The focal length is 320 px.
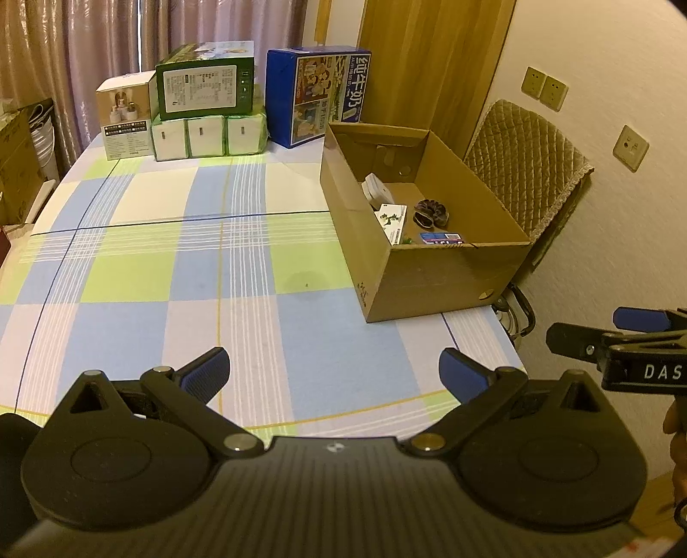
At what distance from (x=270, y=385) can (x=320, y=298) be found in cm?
14.0

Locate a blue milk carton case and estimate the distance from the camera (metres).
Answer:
(315,94), 0.655 metres

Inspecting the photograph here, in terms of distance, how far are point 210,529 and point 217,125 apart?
0.694m

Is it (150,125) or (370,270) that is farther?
(150,125)

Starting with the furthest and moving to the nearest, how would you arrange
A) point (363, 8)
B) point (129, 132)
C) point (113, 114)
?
point (363, 8) > point (129, 132) > point (113, 114)

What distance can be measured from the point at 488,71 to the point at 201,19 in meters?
1.291

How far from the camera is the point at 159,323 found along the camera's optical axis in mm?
360

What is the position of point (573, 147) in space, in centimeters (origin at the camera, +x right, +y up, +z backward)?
(62.0, 32.7, -61.4)

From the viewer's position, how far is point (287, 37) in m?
1.260

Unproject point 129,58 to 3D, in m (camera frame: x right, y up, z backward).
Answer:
(-1.003, 1.048, -1.055)

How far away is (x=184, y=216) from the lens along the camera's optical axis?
19.84 inches

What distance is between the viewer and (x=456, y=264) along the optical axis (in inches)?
13.99

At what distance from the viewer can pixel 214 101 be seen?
1.818 ft

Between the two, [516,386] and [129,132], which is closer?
[516,386]

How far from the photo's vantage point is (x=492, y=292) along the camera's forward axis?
42.8 centimetres

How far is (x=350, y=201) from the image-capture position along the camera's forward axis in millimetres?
424

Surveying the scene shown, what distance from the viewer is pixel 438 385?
357 mm

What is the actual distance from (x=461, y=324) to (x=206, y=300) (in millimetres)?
349
